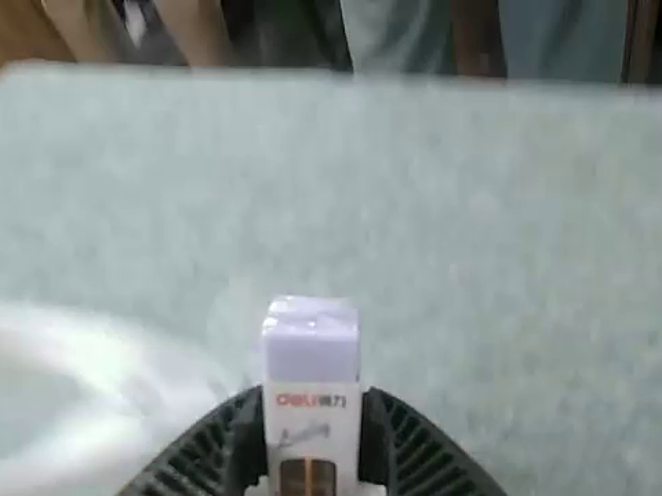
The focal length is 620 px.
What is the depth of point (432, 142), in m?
0.460
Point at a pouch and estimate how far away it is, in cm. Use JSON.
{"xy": [46, 400], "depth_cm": 40.3}
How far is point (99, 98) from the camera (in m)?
0.618
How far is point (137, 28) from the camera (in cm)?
179.0
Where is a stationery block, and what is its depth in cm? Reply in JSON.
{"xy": [312, 346], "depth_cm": 12.0}
